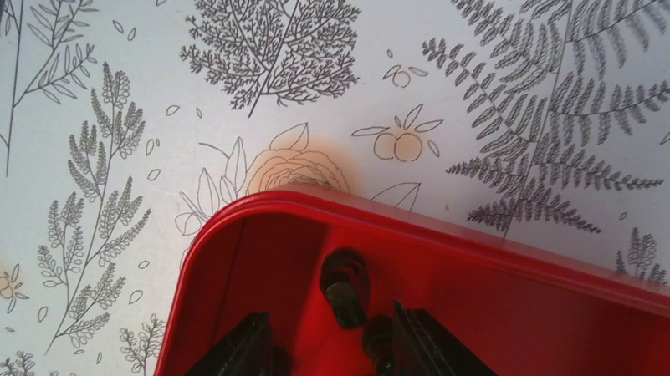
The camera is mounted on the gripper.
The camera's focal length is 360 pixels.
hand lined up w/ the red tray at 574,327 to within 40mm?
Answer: no
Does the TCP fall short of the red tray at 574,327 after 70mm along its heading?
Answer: no
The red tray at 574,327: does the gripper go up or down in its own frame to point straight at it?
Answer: down
